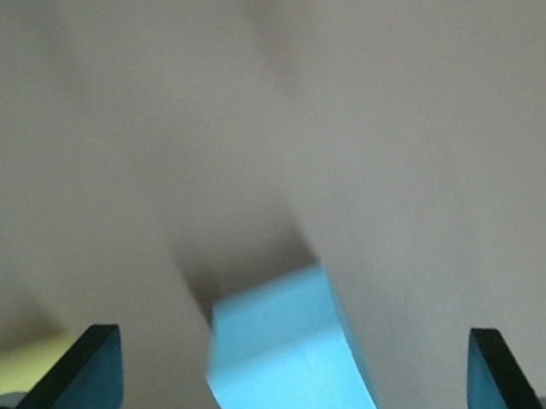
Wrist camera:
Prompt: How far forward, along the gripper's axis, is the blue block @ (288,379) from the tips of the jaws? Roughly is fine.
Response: About 3 inches along the axis.

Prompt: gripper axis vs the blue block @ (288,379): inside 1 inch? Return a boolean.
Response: false

